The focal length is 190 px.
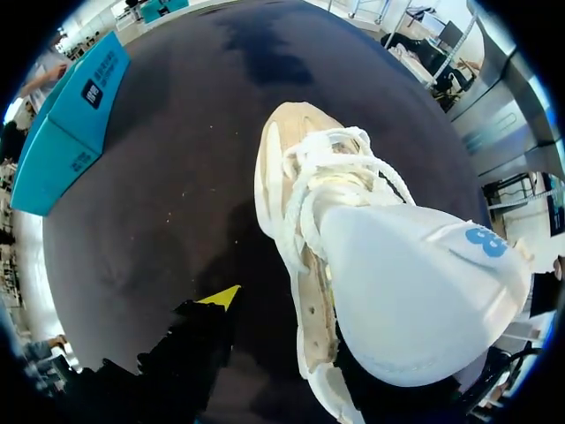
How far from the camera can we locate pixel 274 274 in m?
0.17

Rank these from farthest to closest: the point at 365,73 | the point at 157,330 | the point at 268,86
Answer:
the point at 365,73
the point at 268,86
the point at 157,330

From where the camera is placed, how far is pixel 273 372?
151 millimetres

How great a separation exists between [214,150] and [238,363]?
0.24 m

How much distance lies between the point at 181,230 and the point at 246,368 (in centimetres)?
16.6

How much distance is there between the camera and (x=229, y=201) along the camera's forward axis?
0.18 metres

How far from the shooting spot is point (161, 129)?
19.4 centimetres

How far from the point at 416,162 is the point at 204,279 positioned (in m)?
0.30

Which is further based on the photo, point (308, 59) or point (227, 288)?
point (308, 59)

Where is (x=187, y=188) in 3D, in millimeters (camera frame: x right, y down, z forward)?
(-100, -30, 182)

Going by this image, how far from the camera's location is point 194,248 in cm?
17.1

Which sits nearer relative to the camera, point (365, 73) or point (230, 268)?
point (230, 268)

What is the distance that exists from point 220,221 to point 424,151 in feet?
0.97

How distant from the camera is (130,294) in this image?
0.510 ft

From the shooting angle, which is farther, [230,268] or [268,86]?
[268,86]

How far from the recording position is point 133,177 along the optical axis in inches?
7.12

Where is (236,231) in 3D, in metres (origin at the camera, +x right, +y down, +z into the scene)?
(-0.043, 0.015, 0.176)

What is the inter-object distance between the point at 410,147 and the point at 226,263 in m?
0.28

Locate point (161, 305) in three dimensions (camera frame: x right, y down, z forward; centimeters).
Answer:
(-13.0, 9.8, 15.8)

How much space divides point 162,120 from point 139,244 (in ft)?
0.55

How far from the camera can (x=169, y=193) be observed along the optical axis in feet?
0.59

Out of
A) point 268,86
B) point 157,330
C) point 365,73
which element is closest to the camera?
point 157,330

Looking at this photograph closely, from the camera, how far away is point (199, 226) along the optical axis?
0.17m
